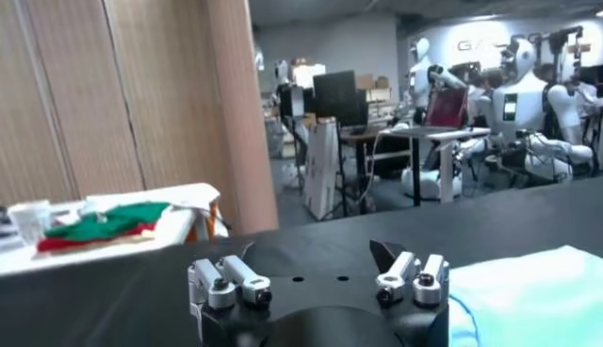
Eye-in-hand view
Q: Quick one: depth of the surface at (81, 76)? Answer in centimetres.
A: 159
Q: What's the distance from my viewpoint to the surface at (204, 73)? Answer in centimetres.
A: 176
Q: How long would a straight line from the surface at (81, 76) to the surface at (395, 143) be? Answer in centimetres.
A: 343
Q: What's the 3D distance the surface at (334, 27) to the surface at (55, 96)? Answer in centimetres.
A: 575
